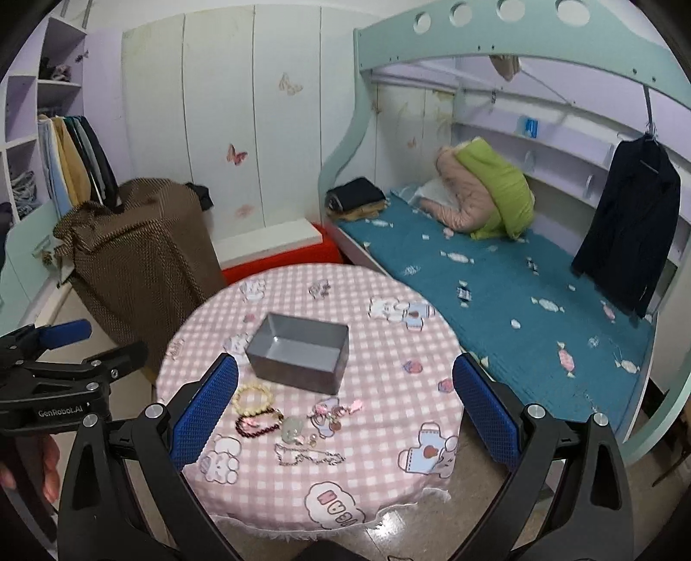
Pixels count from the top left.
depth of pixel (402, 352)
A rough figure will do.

Roughly 45 centimeters

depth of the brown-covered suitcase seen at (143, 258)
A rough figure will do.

Roughly 68 centimeters

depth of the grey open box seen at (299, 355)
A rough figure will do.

Roughly 45 centimeters

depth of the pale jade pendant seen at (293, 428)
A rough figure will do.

Roughly 34 centimeters

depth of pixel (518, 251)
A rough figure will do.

Roughly 126 centimeters

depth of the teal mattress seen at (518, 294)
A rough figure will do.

Roughly 98 centimeters

